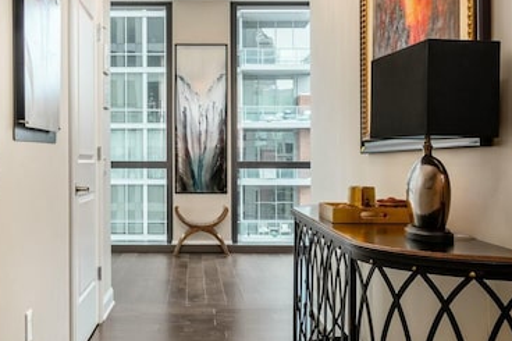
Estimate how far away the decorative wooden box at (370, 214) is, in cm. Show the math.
Endpoints: (318, 213), (410, 214)
Actual size ≈ 33.2 cm
Size in pixels = √((410 - 318)² + (214 - 213)²) = 92 px
Focal length ≈ 530 px
Depth = focal length × actual size / size in pixels = 530 × 33.2 / 92 = 191.3 cm
